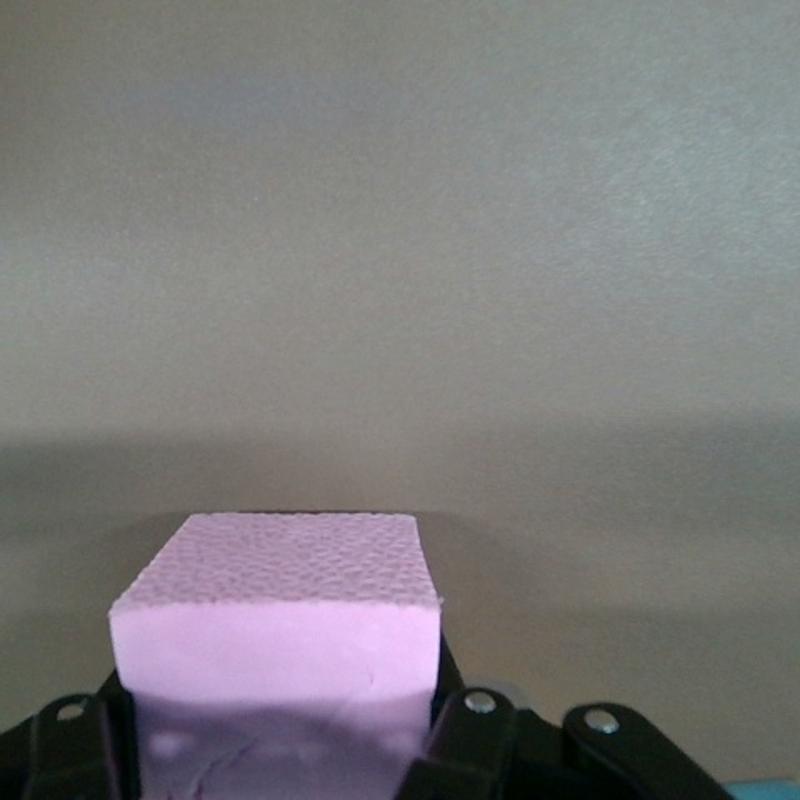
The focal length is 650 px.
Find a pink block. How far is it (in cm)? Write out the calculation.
Pixel: (275, 637)
Endpoints: (115, 656), (437, 656)
Size in pixels = 437 - 115 = 322 px
Actual size ≈ 5.8 cm
Depth = focal length · actual size / size in pixels = 650 · 5.8 / 322 = 11.7 cm
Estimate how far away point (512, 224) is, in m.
0.179
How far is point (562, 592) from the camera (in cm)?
18.9
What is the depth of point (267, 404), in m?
0.190
